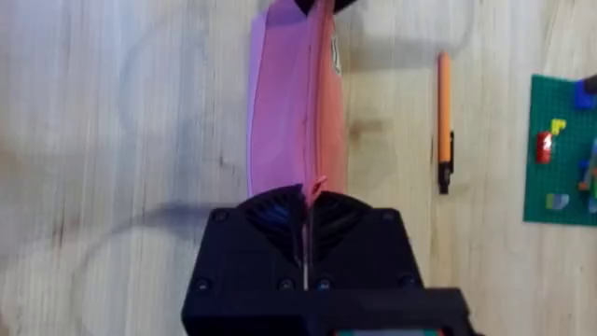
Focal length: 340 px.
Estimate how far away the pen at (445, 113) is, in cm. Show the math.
Physical size ≈ 14.5 cm
Endpoints: (445, 52), (445, 193)
Size in pixels = 193 - 52 = 141 px
Distance from the camera = focal length × physical size / size in pixels = 340 × 14.5 / 141 = 35.0 cm
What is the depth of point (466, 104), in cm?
36.2
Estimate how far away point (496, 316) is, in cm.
36.2
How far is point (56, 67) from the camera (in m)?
0.28
